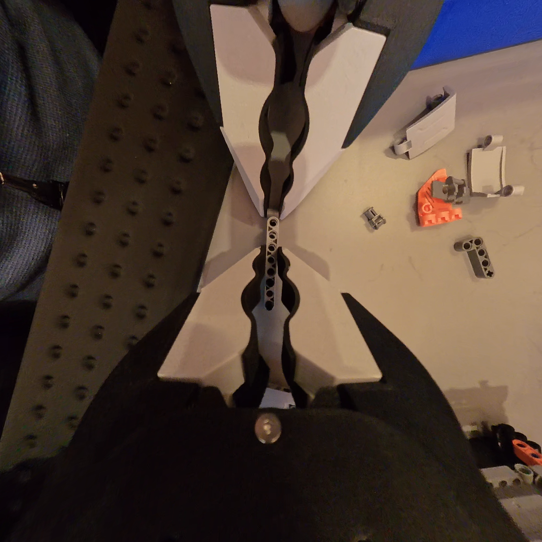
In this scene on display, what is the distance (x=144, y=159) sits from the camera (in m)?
0.149

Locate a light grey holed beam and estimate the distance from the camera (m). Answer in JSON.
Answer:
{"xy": [270, 264], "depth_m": 0.148}

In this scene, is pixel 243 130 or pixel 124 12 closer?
pixel 243 130

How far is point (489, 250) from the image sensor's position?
16.9 cm

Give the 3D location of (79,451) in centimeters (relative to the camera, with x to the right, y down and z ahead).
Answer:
(-4.1, 3.9, 4.9)

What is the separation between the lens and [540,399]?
172 millimetres

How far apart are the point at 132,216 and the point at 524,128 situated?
0.936 ft

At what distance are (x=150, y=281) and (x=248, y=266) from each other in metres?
0.081

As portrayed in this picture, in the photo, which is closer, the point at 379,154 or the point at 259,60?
the point at 259,60

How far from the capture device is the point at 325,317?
83mm

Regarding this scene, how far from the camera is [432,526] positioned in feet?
0.123

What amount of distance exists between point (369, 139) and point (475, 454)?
9.26 inches

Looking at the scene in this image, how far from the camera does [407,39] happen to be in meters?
0.081

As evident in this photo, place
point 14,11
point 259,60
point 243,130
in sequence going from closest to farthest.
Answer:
point 259,60 → point 243,130 → point 14,11

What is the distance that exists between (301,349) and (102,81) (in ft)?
0.670

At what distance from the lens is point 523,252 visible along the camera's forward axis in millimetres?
169

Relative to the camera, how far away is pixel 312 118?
0.105 meters

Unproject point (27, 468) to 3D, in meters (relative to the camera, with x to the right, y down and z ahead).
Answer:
(-0.166, 0.135, 0.155)
